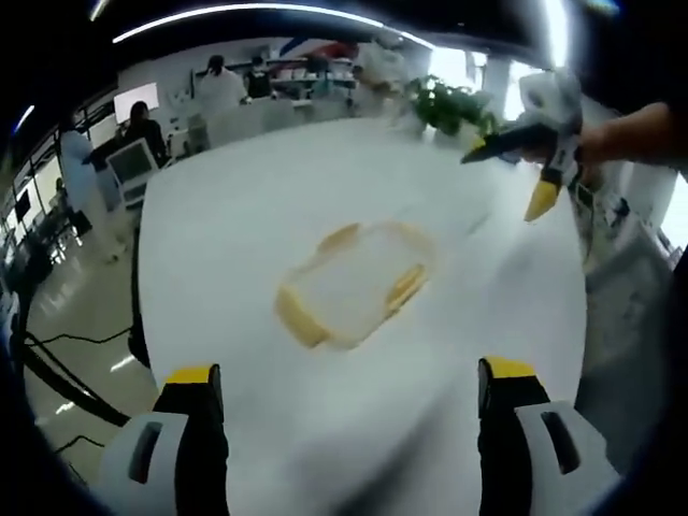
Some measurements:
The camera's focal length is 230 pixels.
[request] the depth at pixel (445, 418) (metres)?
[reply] 0.140 metres.
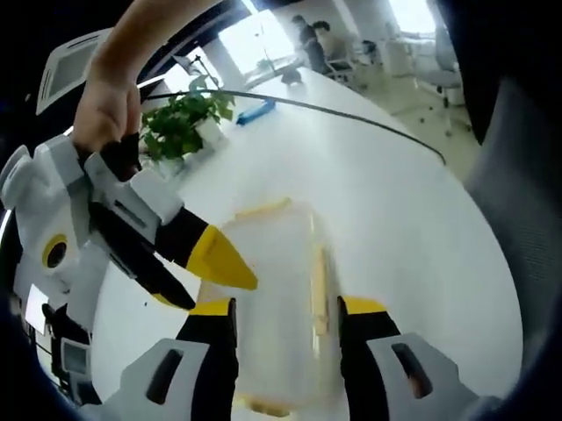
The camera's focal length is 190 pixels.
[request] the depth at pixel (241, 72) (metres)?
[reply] 3.250 metres.
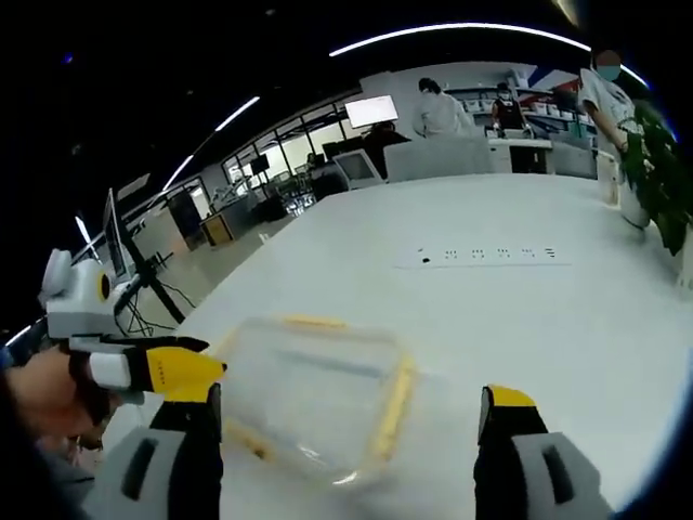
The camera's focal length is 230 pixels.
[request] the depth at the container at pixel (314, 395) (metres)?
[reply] 0.202 metres.
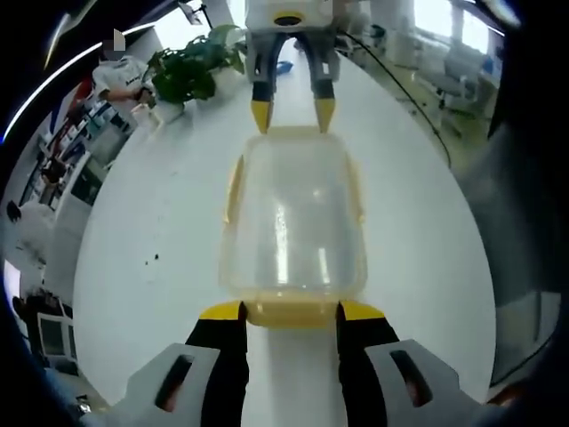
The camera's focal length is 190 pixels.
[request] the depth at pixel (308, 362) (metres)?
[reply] 0.179 metres.
